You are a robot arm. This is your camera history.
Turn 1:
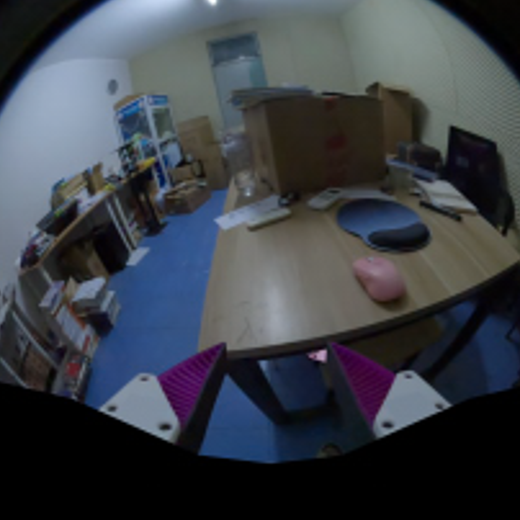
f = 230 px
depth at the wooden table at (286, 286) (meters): 0.389
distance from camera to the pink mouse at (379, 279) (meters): 0.309
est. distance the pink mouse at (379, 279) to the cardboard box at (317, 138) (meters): 0.486
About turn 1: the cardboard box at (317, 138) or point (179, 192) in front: cardboard box at (317, 138)
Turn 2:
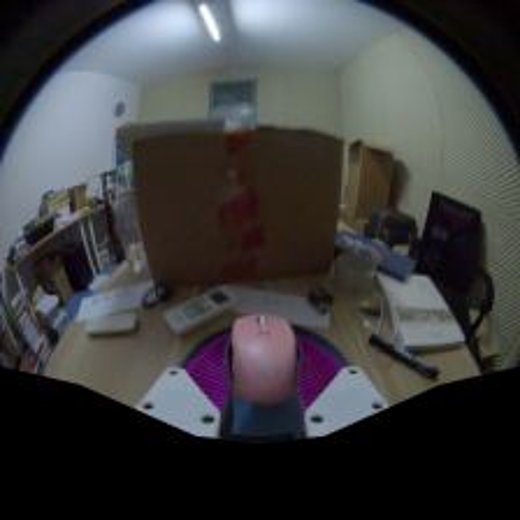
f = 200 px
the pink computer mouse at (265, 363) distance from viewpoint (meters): 0.114
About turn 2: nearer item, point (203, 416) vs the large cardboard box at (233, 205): point (203, 416)
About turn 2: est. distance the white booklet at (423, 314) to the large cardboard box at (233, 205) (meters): 0.426
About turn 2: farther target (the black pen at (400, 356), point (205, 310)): point (205, 310)
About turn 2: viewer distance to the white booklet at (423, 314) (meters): 0.285
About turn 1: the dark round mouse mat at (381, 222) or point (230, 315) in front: point (230, 315)
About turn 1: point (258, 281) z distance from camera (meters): 0.414
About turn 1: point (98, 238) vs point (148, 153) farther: point (148, 153)
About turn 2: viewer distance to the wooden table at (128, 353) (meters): 0.244
